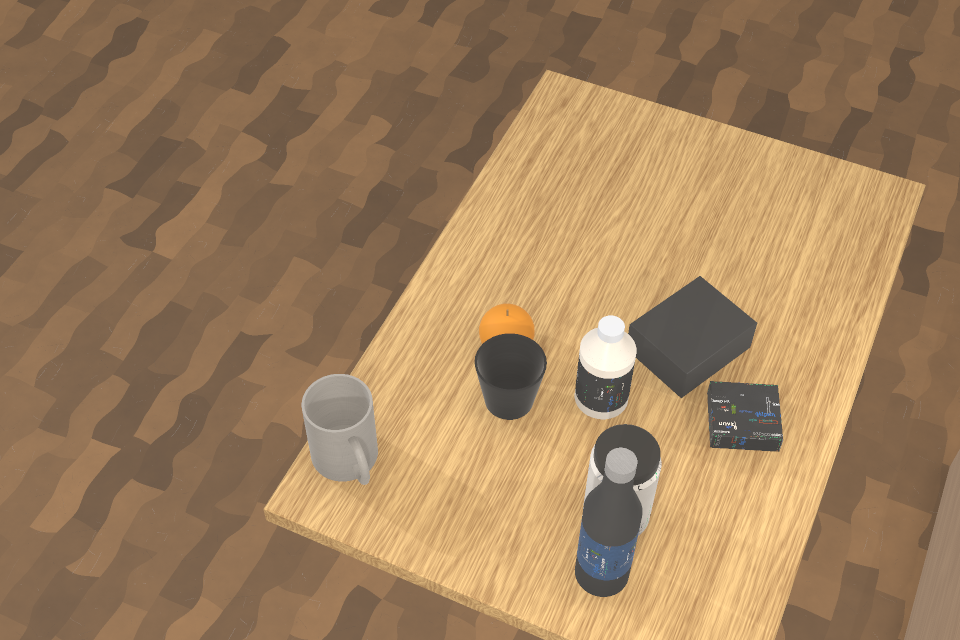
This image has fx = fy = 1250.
Q1. how far apart the bottle seen at <605, 369> and the box seen at <744, 416>
(in centimetres) Format: JSON
A1. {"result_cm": 18}

Q2. How far is the surface at <844, 461> from me, looking through this camera, in centimetres? Format: JSON
A2. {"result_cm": 220}

Q3. Please tell me the depth of the cup seen at <510, 371> as seen from the camera. (in centimetres) Format: JSON
A3. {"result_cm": 153}

Q4. Please give distance of the cup seen at <510, 371> from the surface at <349, 389>. (in centimetres) Format: JSON
A4. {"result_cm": 21}

Q5. Is the bottle seen at <605, 369> nearer to the camera than the surface at <297, 431>, or the other way round? Format: JSON
A5. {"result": "bottle seen at <605, 369>"}

Q6. For the surface at <693, 382> and the surface at <611, 109>, whose distance to the camera is larger? Format: JSON
A6. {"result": "surface at <611, 109>"}

Q7. I want to know how far the box seen at <744, 416> is from the camera. (in centimetres) Format: JSON
A7. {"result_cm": 148}

Q8. Estimate how far the surface at <693, 382> lies from the surface at <714, 561> in the physical scene. (in centimetres) Format: JSON
A8. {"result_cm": 23}

